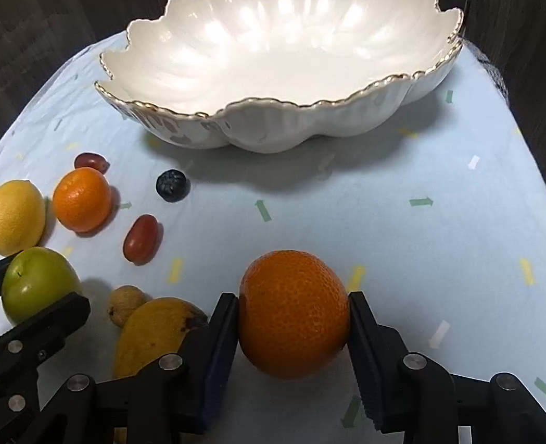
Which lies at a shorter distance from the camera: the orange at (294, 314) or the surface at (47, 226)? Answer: The orange at (294, 314), by the look of it.
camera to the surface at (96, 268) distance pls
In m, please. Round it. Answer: Estimated at 0.18 m.
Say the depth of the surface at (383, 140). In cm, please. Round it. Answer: Depth: 20 cm.
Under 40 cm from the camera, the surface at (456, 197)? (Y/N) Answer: Y
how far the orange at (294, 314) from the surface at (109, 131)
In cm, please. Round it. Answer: Roughly 26 cm.
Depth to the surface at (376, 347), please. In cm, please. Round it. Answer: It's about 8 cm away.
